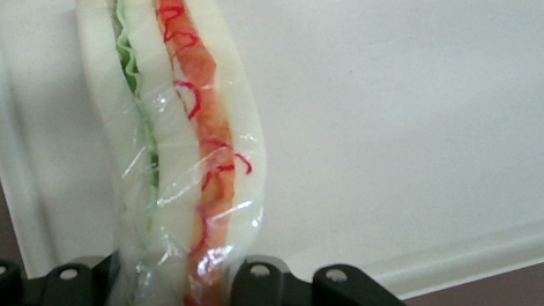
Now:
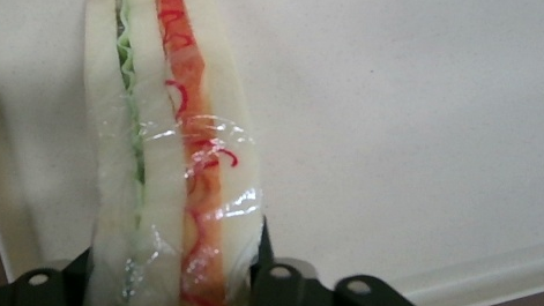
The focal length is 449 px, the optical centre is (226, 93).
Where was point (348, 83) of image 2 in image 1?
[329, 82]
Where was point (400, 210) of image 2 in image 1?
[378, 198]
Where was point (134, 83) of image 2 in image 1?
[141, 85]
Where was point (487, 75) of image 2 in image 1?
[456, 74]
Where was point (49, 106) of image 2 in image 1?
[60, 104]
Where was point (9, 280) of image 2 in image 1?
[24, 261]
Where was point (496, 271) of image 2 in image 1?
[467, 253]
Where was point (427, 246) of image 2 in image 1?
[404, 230]
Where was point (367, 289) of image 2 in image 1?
on the gripper
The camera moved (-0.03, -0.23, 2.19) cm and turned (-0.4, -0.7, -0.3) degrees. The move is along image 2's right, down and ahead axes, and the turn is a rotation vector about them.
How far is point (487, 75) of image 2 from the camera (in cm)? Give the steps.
Match in image 1: (456, 74)
Lens distortion: small
Corrected for the turn = (456, 74) rotated by (0.4, 0.7, 0.3) degrees = (463, 72)
Shift in x = 463 - 487 = -24 px
Pixels from centre = 463 - 226 = 237 px
Depth = (focal length * move right - pixels from centre * move ahead) / shift = (449 * (-0.03) - 237 * 2.19) / (-24) = (-13.47 - 519.03) / (-24) = -532.5 / (-24) = 22.2 cm
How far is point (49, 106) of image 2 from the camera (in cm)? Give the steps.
Match in image 1: (60, 104)
Lens distortion: small
Corrected for the turn = (60, 104) rotated by (0.4, 0.7, 0.3) degrees = (66, 100)
Shift in x = 66 - 49 = 17 px
Pixels from centre = 66 - 226 = -160 px
Depth = (focal length * move right - pixels from centre * move ahead) / shift = (449 * (-0.03) - (-160) * 2.19) / 17 = (-13.47 - (-350.4)) / 17 = 336.93 / 17 = 19.8 cm
